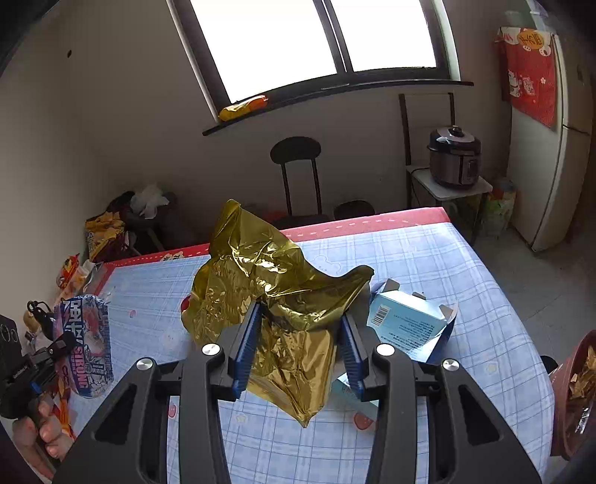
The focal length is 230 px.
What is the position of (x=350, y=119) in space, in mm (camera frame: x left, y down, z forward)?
(-276, -661, 1023)

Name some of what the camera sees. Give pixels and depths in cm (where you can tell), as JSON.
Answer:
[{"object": "rice cooker", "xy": [454, 156], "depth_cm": 77.5}, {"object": "dark red bin", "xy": [570, 394]}, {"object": "black stool", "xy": [295, 167], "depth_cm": 119.4}, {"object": "crumpled gold foil wrapper", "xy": [268, 282], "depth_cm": 12.0}, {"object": "light blue carton", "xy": [405, 319], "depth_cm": 25.9}, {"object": "fridge", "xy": [551, 148]}]

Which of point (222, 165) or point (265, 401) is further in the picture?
point (222, 165)

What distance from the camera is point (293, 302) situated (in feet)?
0.373

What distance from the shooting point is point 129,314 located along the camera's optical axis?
1.528ft

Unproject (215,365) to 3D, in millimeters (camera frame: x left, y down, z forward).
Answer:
(28, 41, 69)

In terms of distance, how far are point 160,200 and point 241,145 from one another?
0.531 metres

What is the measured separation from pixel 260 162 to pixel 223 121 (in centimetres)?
31.2

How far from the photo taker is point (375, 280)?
0.350 meters

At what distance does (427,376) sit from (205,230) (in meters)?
1.538

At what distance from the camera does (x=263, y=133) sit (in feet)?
3.490

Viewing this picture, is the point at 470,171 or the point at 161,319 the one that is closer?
the point at 161,319

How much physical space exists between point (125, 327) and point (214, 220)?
40.80 inches

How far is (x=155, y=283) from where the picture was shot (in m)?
0.525

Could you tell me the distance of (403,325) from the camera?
25.6 centimetres

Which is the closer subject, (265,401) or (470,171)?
(265,401)

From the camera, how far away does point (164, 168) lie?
3.742 feet

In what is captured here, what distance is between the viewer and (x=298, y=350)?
109mm
